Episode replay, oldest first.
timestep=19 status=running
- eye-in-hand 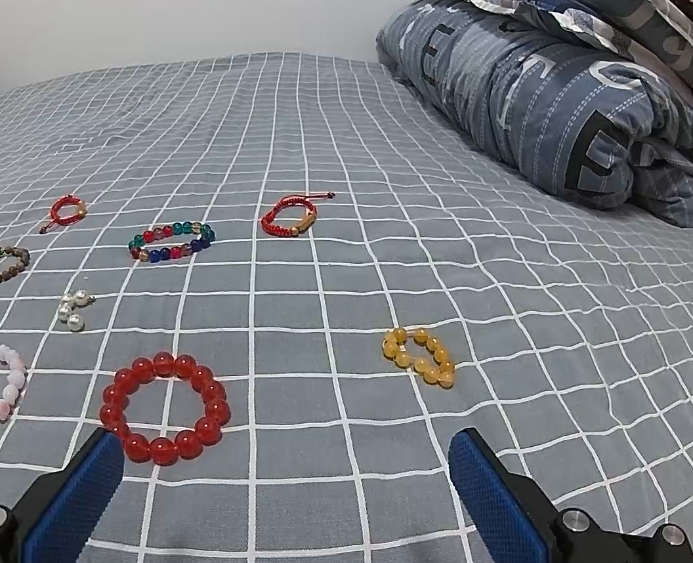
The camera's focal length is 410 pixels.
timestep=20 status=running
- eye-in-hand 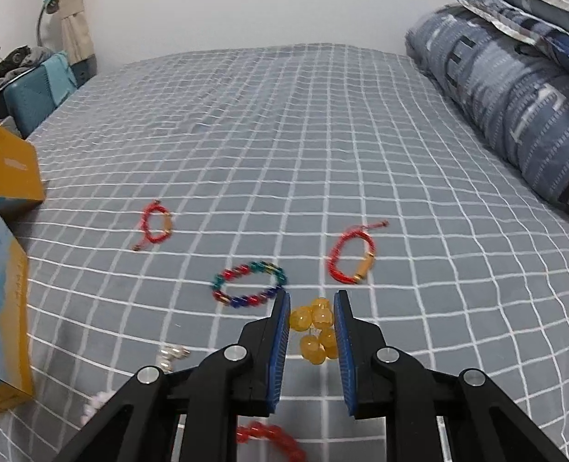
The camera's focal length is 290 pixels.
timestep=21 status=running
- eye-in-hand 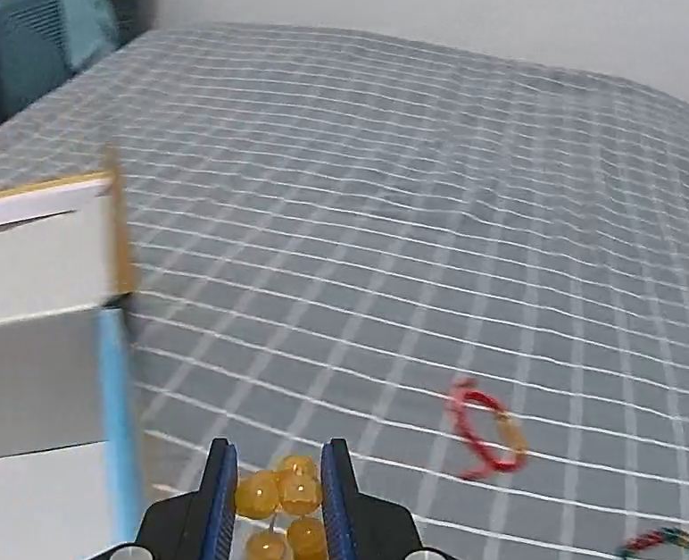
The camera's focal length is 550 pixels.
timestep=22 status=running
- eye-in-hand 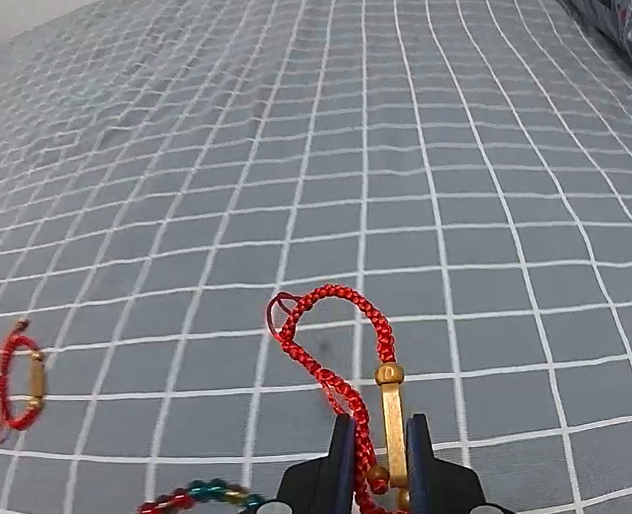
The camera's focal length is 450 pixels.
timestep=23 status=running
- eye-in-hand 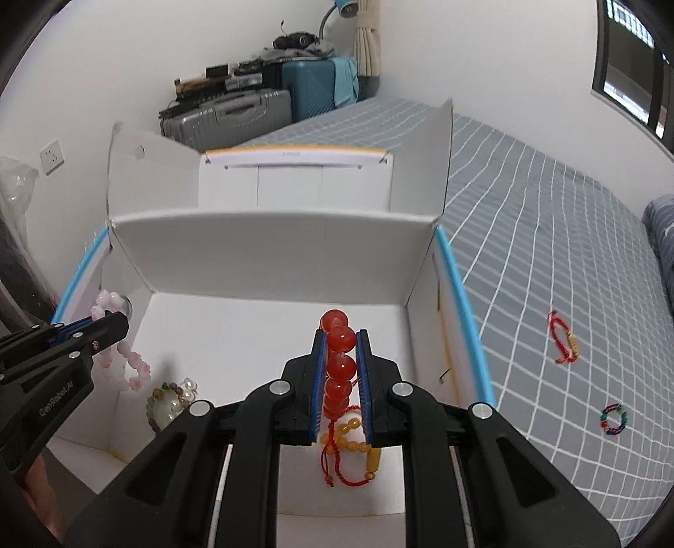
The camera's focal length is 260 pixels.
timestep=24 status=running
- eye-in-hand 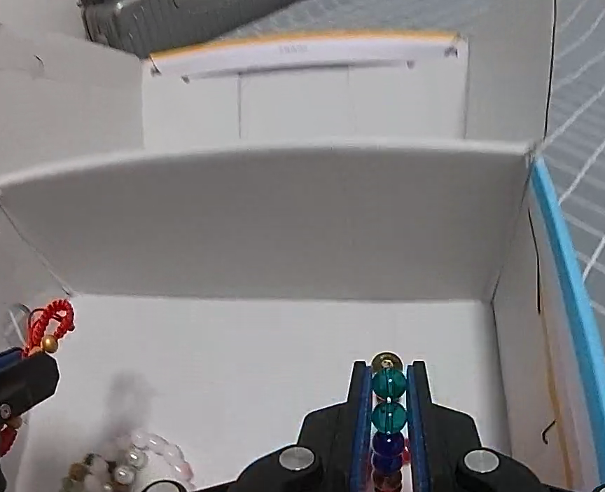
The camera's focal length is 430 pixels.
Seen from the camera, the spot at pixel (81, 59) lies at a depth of 331 millimeters.
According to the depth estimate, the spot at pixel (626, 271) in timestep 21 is 594 millimeters from the camera.
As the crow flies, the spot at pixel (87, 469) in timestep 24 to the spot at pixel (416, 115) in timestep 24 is 399 millimeters.
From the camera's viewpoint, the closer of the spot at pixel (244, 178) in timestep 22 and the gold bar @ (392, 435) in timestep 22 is the gold bar @ (392, 435) in timestep 22.
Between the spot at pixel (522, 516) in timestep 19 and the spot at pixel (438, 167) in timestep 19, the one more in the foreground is the spot at pixel (522, 516) in timestep 19.
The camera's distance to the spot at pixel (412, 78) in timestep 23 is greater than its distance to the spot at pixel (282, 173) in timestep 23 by 515 millimeters.
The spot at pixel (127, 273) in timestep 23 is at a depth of 225 millimeters.
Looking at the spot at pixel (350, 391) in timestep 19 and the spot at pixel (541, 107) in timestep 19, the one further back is the spot at pixel (541, 107) in timestep 19.
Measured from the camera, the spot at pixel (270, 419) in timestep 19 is 204 millimeters away.
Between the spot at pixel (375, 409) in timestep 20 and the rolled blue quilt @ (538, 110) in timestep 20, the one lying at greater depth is the rolled blue quilt @ (538, 110) in timestep 20.
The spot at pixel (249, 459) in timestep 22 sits 190 millimeters from the camera.
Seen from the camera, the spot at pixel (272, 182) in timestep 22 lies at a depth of 353 millimeters.
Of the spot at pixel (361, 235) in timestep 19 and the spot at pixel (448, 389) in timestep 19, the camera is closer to the spot at pixel (448, 389) in timestep 19.
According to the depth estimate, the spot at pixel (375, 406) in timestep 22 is 201 millimeters from the camera.
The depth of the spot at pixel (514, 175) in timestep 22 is 322 millimeters.
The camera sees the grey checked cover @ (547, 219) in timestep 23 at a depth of 503 millimeters.
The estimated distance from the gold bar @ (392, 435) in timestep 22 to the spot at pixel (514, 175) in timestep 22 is 272 millimeters.
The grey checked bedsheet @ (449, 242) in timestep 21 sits 605 millimeters from the camera.
